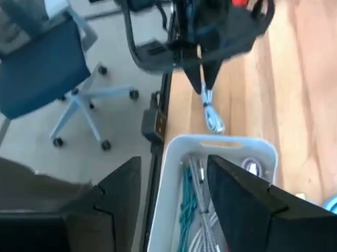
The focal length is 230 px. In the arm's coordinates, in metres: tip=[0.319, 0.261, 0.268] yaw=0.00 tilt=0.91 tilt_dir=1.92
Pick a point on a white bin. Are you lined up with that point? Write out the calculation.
White bin: at (222, 143)
Spot straight below the gripper: (235, 219)
Error right in the image ≈ 0.001 m
Error up in the image ≈ 0.097 m
Image right, in the arm's axes = (cos(yaw), sin(yaw)) = (cos(0.00), sin(0.00)) = (1.000, 0.000)
Image up, in the arm's axes = (-sin(yaw), cos(yaw)) = (0.000, 1.000)
Move = error right · image right + error up · image up = 0.001 · (1.000, 0.000) + 0.097 · (0.000, 1.000) = (0.001, 0.097) m
New position = tip + move = (0.319, 0.261) + (0.001, 0.097) = (0.320, 0.358) m
Length of the move = √(0.001² + 0.097²) = 0.097 m
Lined up (within 0.02 m)? 0.097 ≥ 0.02, so no
